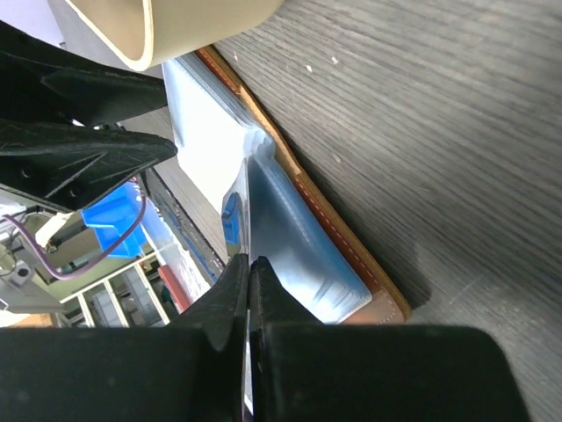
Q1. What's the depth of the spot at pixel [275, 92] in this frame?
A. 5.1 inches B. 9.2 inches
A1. A

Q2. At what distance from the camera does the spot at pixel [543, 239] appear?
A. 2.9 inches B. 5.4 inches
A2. A

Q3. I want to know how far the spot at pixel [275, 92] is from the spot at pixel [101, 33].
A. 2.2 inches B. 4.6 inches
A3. A

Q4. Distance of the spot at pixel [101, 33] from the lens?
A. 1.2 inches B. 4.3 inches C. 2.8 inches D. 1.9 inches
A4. B

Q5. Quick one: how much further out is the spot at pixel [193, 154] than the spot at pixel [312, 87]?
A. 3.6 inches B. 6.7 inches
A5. A

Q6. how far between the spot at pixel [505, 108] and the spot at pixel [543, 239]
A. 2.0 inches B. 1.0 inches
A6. B

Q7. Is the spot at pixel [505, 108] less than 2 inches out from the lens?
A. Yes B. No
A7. B

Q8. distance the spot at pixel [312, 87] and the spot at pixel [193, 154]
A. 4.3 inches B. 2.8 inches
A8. A

